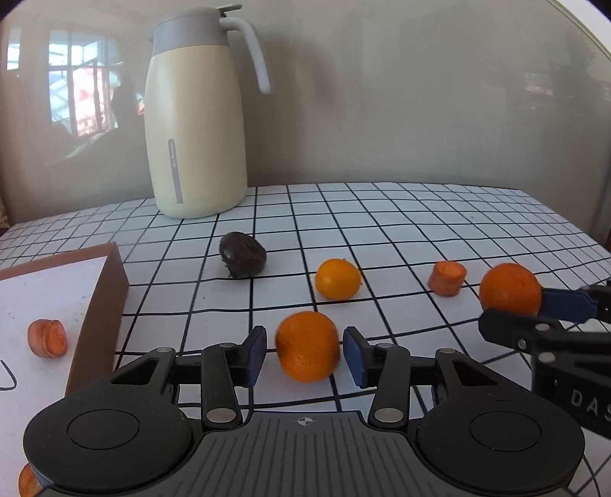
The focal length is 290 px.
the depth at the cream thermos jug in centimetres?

I'd say 27.9 cm.

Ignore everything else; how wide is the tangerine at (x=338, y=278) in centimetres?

3.3 cm or so.

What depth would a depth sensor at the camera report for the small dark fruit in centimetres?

About 22.5 cm from the camera.

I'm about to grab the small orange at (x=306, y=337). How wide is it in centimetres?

Probably around 3.1 cm.

